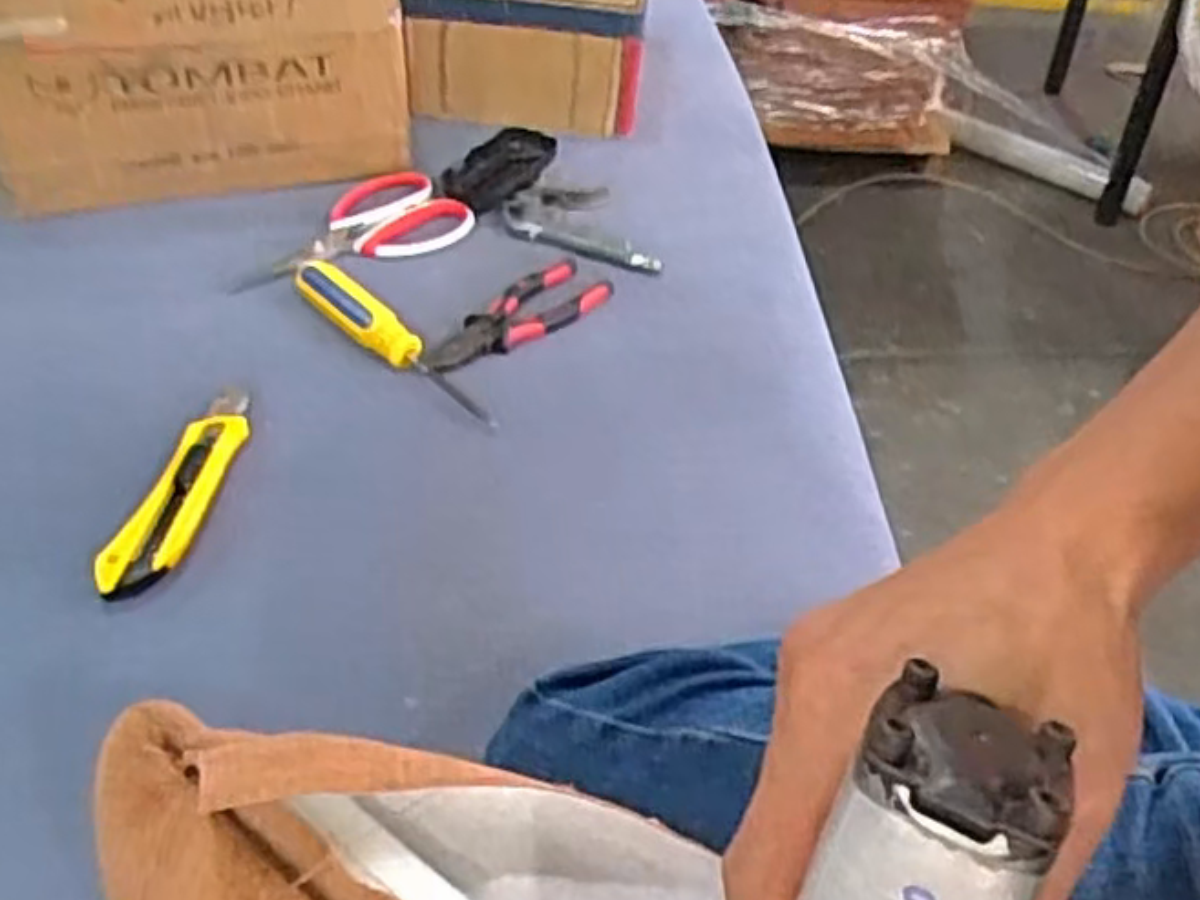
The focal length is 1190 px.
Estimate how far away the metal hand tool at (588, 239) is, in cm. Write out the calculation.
Edges: (500, 215), (661, 262)
True span parallel to the image plane: about 13.3 cm
Span in pixels = sqrt((661 - 500)^2 + (262 - 215)^2) = 168 px
Depth = focal length * true span / span in pixels = 1190 * 13.3 / 168 = 94.2 cm
